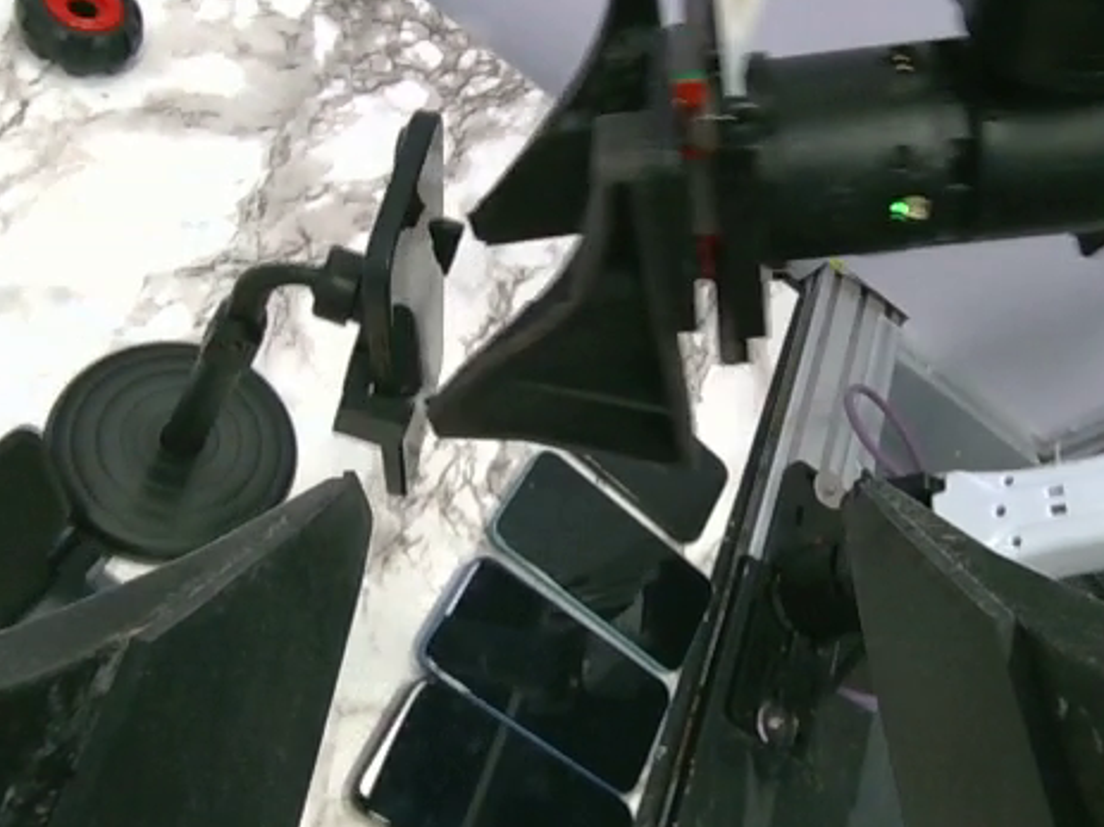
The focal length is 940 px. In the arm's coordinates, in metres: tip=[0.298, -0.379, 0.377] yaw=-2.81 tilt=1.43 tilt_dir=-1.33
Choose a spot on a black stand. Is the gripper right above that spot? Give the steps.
Black stand: pixel (170, 434)
Going straight down, the gripper lands at: (195, 768)
Gap right in the image ≈ -0.047 m
Gap up in the image ≈ 0.137 m
Image right, in the arm's axes = (cos(yaw), sin(yaw)) = (cos(-2.81), sin(-2.81)) = (-0.946, -0.326)
Image up, in the arm's axes = (-sin(yaw), cos(yaw)) = (0.326, -0.946)
Move = gap right · image right + gap up · image up = -0.047 · (-0.946, -0.326) + 0.137 · (0.326, -0.946) = (0.089, -0.114) m
Target = tip + move = (0.298, -0.379) + (0.089, -0.114) = (0.387, -0.493) m
Distance to move = √(0.089² + (-0.114)²) = 0.145 m
Lined up (within 0.02 m)? 0.145 ≥ 0.02, so no
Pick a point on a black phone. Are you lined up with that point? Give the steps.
Black phone: pixel (556, 523)
Going straight down, the gripper lands at: (195, 768)
Gap right in the image ≈ 0.166 m
Gap up in the image ≈ 0.148 m
Image right, in the arm's axes = (cos(yaw), sin(yaw)) = (cos(-2.81), sin(-2.81)) = (-0.946, -0.326)
Image up, in the arm's axes = (-sin(yaw), cos(yaw)) = (0.326, -0.946)
Move = gap right · image right + gap up · image up = 0.166 · (-0.946, -0.326) + 0.148 · (0.326, -0.946) = (-0.109, -0.194) m
Target = tip + move = (0.298, -0.379) + (-0.109, -0.194) = (0.189, -0.573) m
Distance to move = √((-0.109)² + (-0.194)²) = 0.223 m
Lined up (within 0.02 m)? 0.223 ≥ 0.02, so no
